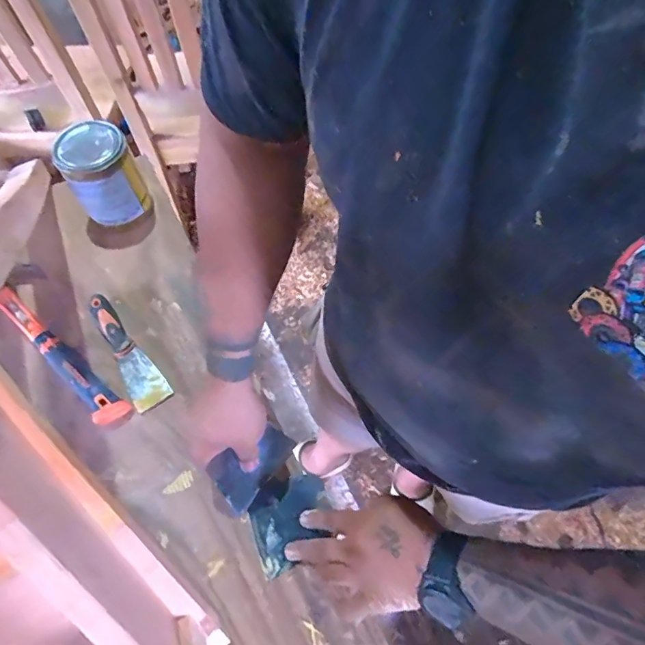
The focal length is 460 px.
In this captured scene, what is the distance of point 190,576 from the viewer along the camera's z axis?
0.51 meters

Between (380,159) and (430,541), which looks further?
(430,541)

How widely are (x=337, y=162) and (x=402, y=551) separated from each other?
1.147ft

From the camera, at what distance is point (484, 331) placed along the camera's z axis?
0.779ft

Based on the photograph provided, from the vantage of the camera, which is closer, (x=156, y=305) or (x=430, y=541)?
(x=430, y=541)

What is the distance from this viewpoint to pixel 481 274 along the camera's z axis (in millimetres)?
216

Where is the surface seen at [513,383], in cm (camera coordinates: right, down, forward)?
(10.2, 3.3, 24.3)

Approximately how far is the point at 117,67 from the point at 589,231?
1261 mm

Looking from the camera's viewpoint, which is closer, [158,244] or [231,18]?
[231,18]

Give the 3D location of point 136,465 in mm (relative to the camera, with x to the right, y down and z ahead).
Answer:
(-240, 185, 589)

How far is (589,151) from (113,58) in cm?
126.0

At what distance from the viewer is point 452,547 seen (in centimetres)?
40.0

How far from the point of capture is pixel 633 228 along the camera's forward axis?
0.502 ft

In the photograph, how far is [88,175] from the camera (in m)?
0.64

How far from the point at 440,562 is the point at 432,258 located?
29.3cm

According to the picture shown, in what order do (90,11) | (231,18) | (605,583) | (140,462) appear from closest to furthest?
(231,18) < (605,583) < (140,462) < (90,11)

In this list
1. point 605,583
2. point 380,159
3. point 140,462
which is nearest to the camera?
point 380,159

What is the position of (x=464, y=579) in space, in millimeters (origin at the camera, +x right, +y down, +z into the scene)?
(117, 211, 375)

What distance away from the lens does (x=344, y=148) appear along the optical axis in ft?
0.74

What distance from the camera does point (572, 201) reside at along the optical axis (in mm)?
164

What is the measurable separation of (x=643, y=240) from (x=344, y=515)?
420mm

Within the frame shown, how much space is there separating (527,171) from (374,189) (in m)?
0.08

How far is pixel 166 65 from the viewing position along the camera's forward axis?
3.918 ft
